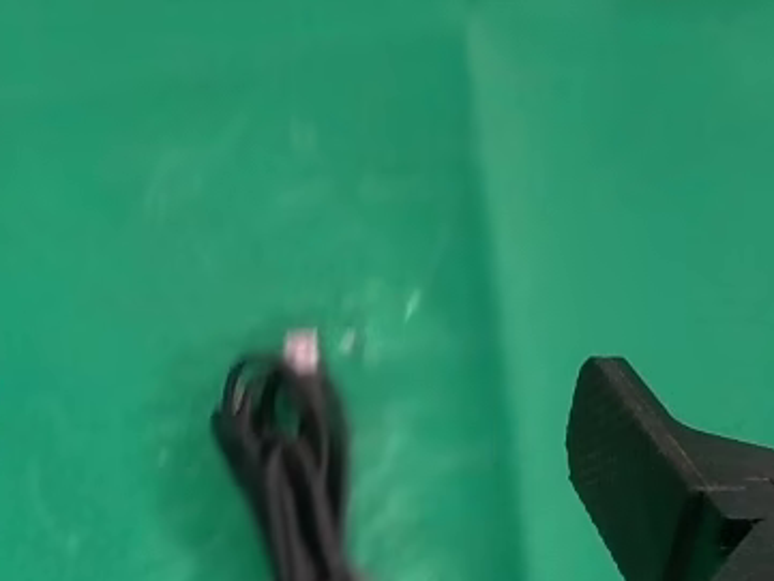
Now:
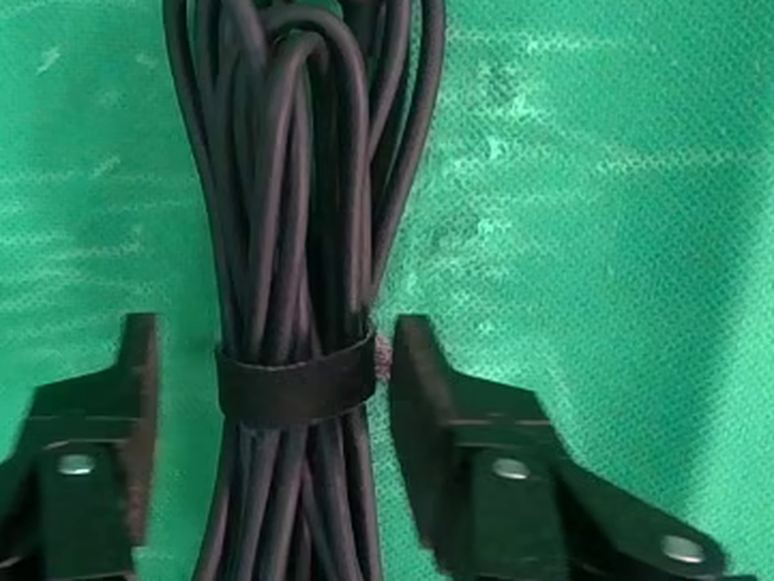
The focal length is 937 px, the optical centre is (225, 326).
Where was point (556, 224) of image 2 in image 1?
[428, 491]
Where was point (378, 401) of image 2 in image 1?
out of view
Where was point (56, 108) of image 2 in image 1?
[174, 483]
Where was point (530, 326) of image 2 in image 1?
[432, 544]
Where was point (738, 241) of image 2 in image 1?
[520, 481]
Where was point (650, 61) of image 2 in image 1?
[449, 407]
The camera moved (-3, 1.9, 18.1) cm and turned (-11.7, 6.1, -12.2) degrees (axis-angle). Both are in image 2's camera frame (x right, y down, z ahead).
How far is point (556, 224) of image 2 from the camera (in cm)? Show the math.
In image 1: (428, 491)
Lens distortion: small
Corrected for the turn = (428, 491) rotated by (11.7, -6.1, 12.2) degrees = (305, 325)
Disparity in x = 305 - 556 = -251 px
Pixels from centre = 305 - 225 = 80 px
Depth = (focal length * move right - pixels from centre * move ahead) / disparity = (937 * (-3) - 80 * 18.1) / (-251) = (-2811 - 1448) / (-251) = -4259 / (-251) = 17.0 cm
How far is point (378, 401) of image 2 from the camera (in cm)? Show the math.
In image 1: out of view, so can't triangulate
Depth: about 18.5 cm
